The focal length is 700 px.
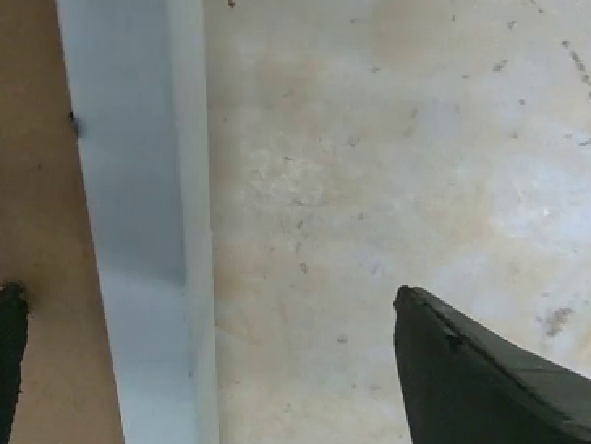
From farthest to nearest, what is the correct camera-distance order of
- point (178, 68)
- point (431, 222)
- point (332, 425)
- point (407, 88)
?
point (332, 425)
point (431, 222)
point (407, 88)
point (178, 68)

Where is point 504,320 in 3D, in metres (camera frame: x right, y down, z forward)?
(0.059, 0.028, 0.209)

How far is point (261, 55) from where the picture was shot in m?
0.166

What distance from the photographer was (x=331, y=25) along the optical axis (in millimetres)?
162

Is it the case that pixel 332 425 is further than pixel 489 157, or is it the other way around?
pixel 332 425

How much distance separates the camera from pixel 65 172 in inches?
6.46

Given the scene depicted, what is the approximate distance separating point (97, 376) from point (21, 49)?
0.323 feet

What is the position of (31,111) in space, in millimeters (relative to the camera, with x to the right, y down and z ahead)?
(-61, -26, 156)

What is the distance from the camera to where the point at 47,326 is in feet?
0.624

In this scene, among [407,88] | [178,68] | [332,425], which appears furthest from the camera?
[332,425]

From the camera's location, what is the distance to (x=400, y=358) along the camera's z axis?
150 millimetres

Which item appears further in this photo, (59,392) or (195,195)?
(59,392)

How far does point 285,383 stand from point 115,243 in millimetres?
84

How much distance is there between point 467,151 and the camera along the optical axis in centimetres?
17.9

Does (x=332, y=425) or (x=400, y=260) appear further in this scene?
(x=332, y=425)

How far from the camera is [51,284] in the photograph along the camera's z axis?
0.598 ft

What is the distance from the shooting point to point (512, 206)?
0.188m

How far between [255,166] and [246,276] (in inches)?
1.44

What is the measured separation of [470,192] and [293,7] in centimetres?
6.6

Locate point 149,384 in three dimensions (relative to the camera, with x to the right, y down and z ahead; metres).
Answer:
(-0.041, 0.046, 0.193)

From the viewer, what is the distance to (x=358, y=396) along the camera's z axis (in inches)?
8.96

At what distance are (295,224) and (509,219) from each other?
0.182ft

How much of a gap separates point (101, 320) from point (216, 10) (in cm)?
8.8
